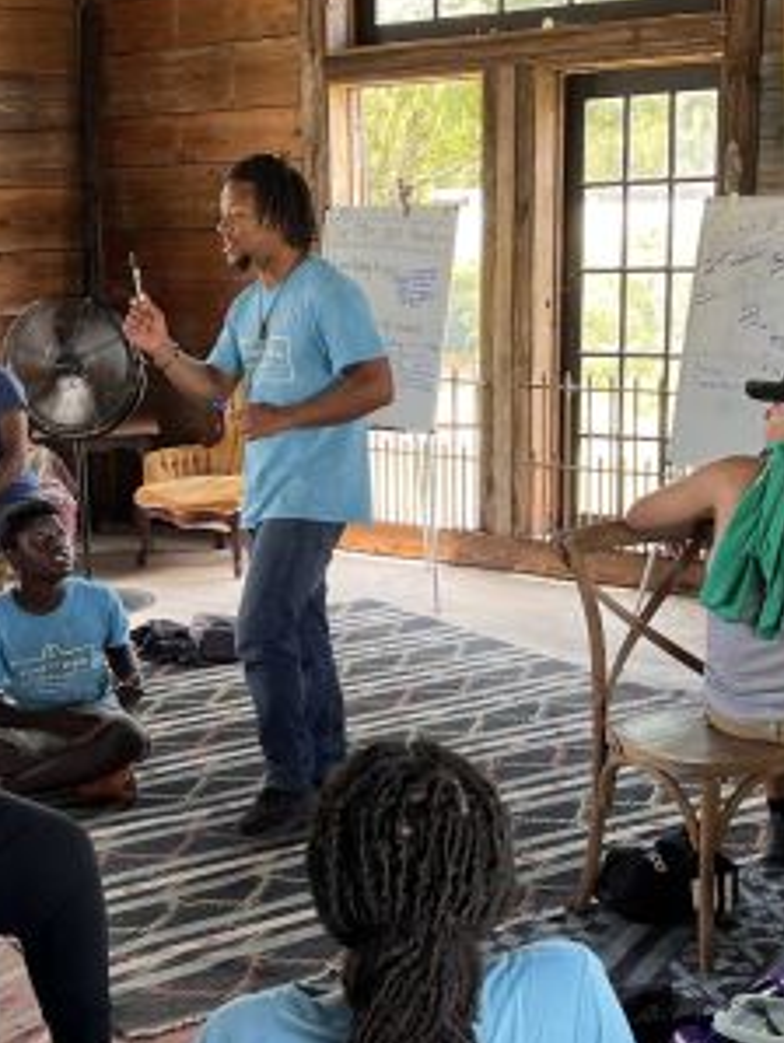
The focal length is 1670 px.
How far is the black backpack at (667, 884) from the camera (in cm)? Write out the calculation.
Edge pixels: (597, 878), (739, 878)
Physical size ≈ 28.6 cm
Size in the image = 739 - 597 = 142 px
Distance from the camera = focal length × physical size / size in the image = 1670 × 28.6 / 142 = 336.4 cm
